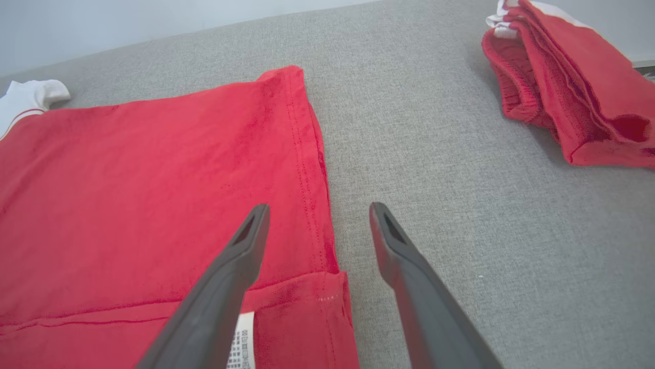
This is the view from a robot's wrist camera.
The spot at (216, 114) is less than 29 centimeters from camera, true?
Answer: yes
Now find how far the spot at (274, 52) is from the spot at (471, 189). Reply in plain English.
Answer: Estimated: 23.8 centimeters.
From this vantage point, how far off is the spot at (110, 235)? Reply in plain English.
Answer: It's about 18.0 centimeters away.
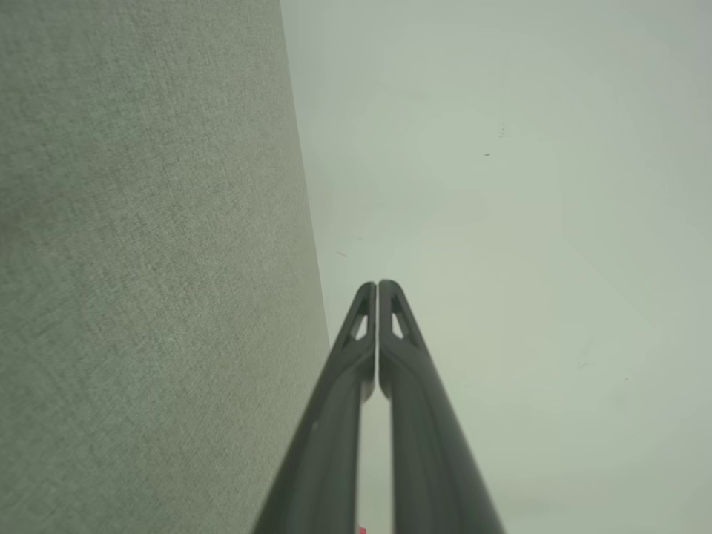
The spot at (56, 394) is less than 30 centimeters from camera, true?
Answer: yes
Now find how far the spot at (56, 394) is from the spot at (18, 287). Reply in plain English.
Answer: Estimated: 4.5 centimeters.
From this vantage point, how far off is the spot at (58, 165)? Reply in plain English.
Answer: It's about 14.1 centimeters away.
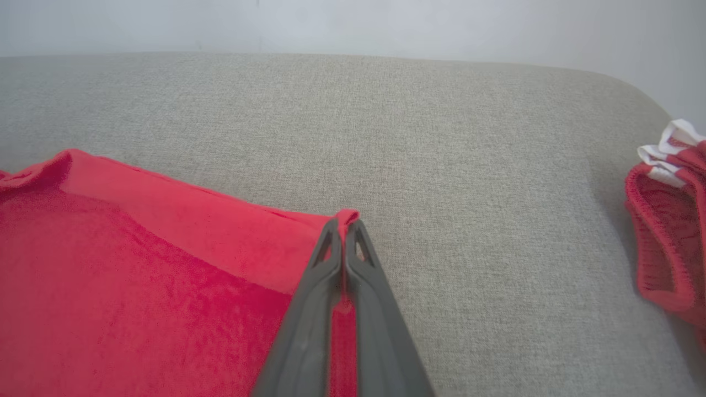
The spot at (102, 85) is less than 10 centimeters from camera, true?
Answer: no
Now find how far the spot at (102, 85) is from the spot at (169, 108). Reply in plain English.
Answer: Estimated: 9.1 centimeters.
From this vantage point, how far off is the spot at (204, 240)? Reply in plain English.
Answer: It's about 15.6 centimeters away.
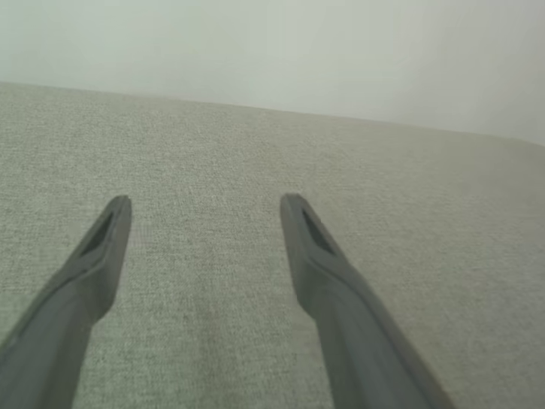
The spot at (1, 101) is less than 12 centimeters from camera, true?
Answer: no
Now find how far the spot at (379, 17) is from the spot at (161, 107). Reply in plain English.
Answer: Estimated: 39.0 centimeters.
From this vantage point, how far off is the spot at (132, 100)? Reply in plain English.
Answer: It's about 30.0 centimeters away.
